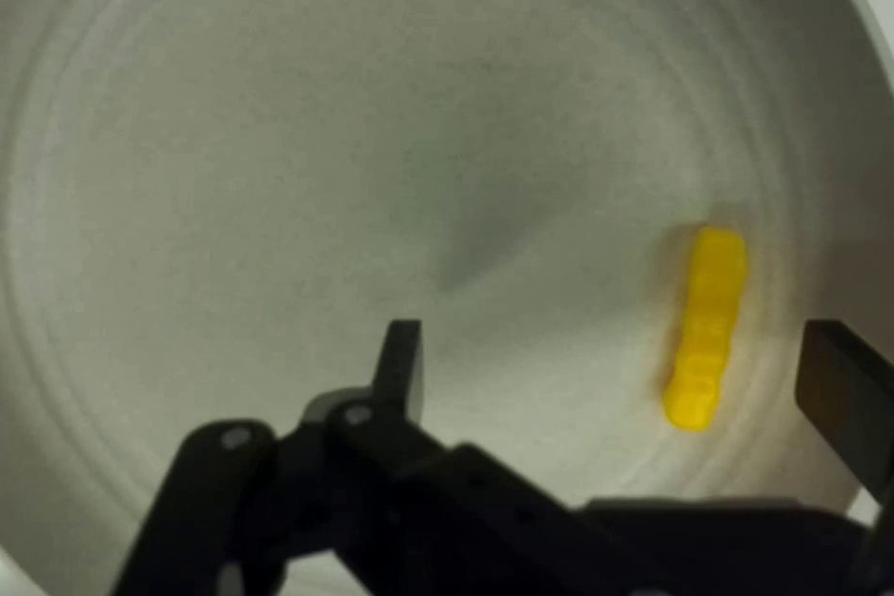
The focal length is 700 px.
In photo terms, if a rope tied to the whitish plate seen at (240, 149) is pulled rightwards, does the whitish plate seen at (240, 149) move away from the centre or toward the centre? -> toward the centre
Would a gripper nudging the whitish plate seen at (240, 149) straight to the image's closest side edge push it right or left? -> left
